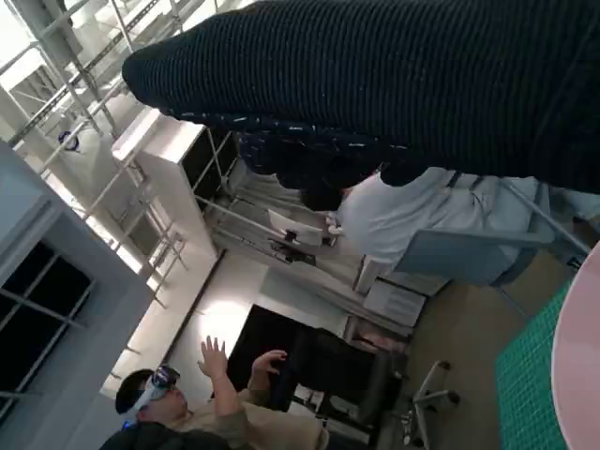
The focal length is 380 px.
[request] distance camera the spot at (211, 112)
(Unit: inches) Leave out the unit.
[reply] 3.3
[request] Where along the depth axis is the spot at (269, 66), counting from the camera in inches? Leave out the unit.
[reply] 2.9
[request] How far is the spot at (529, 164) from me, looking through this camera in inches? Leave out the unit.
[reply] 2.6
[request] Let me know whether the spot at (194, 102) is farther from the camera than 2 inches. Write 1 for yes and 0 for no.
[reply] 1
[request] Range to the spot at (377, 67) in inches? Leave out the unit.
[reply] 2.7
[request] The spot at (202, 99) closer than 2 inches to the lens? Write 1 for yes and 0 for no.
[reply] 0
[request] In three-dimensional space, how far apart are the spot at (202, 99) and the spot at (269, 66) in inches? Leave out the unit.
[reply] 0.7
